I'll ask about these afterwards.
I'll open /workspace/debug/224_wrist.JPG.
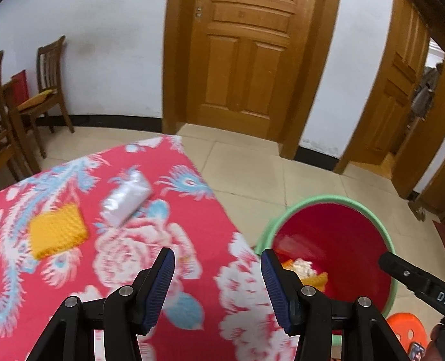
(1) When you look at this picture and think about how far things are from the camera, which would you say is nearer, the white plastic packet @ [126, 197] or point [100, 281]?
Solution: Point [100, 281] sits closer.
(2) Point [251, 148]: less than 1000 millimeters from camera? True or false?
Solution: false
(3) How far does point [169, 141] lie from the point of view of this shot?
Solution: Roughly 357 millimeters.
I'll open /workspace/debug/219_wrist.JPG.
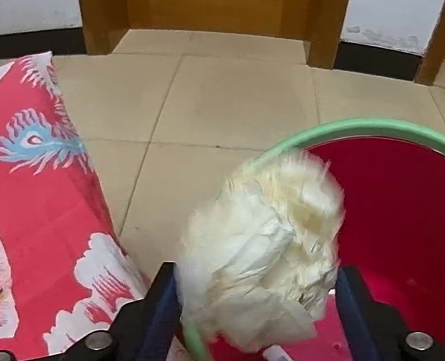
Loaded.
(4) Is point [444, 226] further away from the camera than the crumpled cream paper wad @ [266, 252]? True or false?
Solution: true
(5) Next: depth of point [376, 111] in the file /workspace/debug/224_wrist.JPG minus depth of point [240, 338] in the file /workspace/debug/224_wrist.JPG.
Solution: Approximately 1105 millimeters.
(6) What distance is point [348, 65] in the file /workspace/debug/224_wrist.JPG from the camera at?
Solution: Its depth is about 868 millimeters.
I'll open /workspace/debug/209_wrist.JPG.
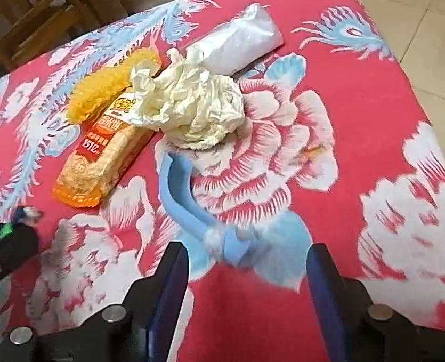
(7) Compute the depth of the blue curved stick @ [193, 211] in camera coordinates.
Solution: Approximately 163 millimeters.
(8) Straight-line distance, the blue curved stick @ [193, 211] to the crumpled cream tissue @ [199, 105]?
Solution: That's roughly 60 millimeters.
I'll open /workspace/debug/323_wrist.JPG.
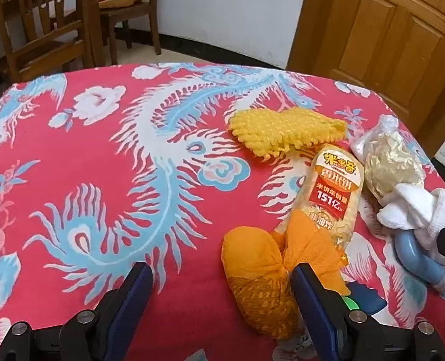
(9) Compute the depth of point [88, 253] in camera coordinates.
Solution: Depth: 126 millimeters.
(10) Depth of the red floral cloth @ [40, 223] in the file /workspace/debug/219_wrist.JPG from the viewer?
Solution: The depth is 186 millimeters.
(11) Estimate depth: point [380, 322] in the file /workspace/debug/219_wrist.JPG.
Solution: About 81 millimeters.
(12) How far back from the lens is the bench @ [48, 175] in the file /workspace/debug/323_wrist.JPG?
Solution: That's 159 millimeters.
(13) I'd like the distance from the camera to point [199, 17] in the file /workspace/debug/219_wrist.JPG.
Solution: I'd say 1393 millimeters.
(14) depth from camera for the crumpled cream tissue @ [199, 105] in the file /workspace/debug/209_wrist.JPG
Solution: 179 millimeters from the camera.
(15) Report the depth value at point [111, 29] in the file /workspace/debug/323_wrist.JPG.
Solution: That's 1172 millimeters.
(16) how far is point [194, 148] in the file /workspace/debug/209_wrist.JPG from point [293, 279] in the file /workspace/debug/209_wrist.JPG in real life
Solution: It's about 98 millimeters.
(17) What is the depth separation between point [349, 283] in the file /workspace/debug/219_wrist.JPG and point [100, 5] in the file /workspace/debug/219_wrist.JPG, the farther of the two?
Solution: Something like 1085 millimeters.
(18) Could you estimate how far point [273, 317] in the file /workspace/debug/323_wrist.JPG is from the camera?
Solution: About 100 millimeters from the camera.
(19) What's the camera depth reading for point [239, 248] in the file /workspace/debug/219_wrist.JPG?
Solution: Looks like 110 millimeters.
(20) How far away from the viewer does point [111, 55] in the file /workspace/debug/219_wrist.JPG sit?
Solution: Its depth is about 1332 millimeters.
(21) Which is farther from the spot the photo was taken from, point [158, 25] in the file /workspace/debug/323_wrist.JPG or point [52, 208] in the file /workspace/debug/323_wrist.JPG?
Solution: Point [158, 25] in the file /workspace/debug/323_wrist.JPG is more distant.
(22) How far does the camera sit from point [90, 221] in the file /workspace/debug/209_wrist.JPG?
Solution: Roughly 198 millimeters.
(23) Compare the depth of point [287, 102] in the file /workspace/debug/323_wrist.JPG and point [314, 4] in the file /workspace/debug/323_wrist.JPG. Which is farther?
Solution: Point [314, 4] in the file /workspace/debug/323_wrist.JPG lies farther out.
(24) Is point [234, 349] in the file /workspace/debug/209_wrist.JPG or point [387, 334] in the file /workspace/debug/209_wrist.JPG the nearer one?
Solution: Point [387, 334] in the file /workspace/debug/209_wrist.JPG.
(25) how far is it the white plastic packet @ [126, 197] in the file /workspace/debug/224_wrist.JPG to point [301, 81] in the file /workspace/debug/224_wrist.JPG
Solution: ~1291 millimeters
